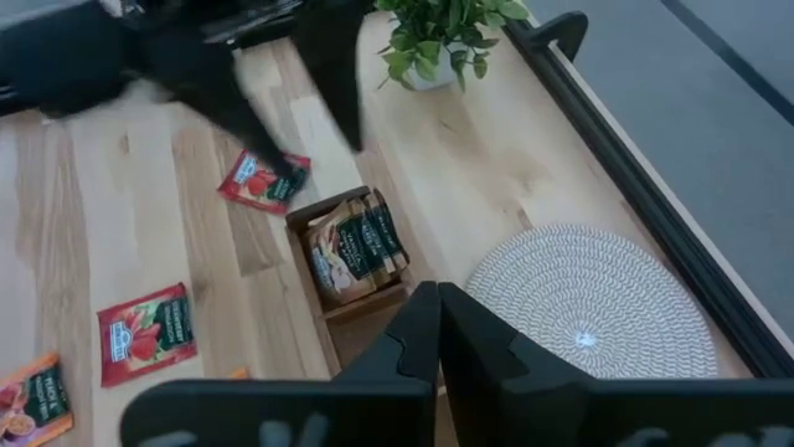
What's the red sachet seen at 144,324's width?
around 7.3cm
